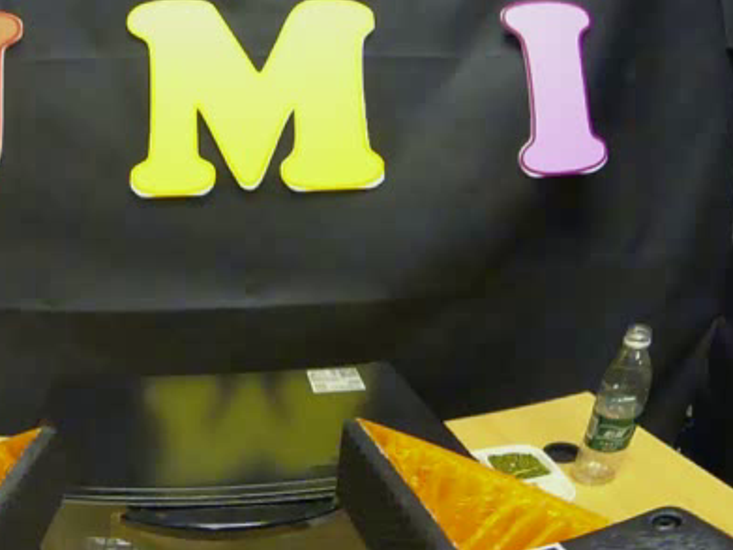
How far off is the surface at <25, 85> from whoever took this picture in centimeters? ~61 cm
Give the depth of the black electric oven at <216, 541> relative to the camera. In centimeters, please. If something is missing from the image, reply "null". ~36 cm
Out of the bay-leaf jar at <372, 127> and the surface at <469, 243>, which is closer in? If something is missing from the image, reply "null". null
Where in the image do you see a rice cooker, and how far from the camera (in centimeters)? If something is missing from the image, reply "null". null
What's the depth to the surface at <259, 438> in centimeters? ~42 cm
